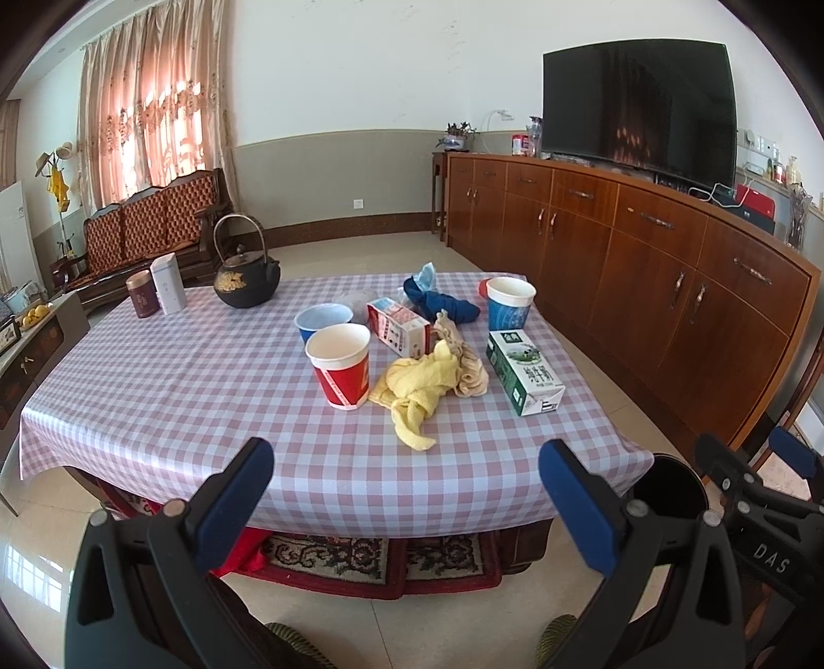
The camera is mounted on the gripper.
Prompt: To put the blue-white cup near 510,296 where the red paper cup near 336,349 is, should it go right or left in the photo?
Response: Left.

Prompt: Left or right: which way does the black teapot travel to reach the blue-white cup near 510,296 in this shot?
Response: Right.

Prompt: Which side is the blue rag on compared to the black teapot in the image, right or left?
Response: Right.

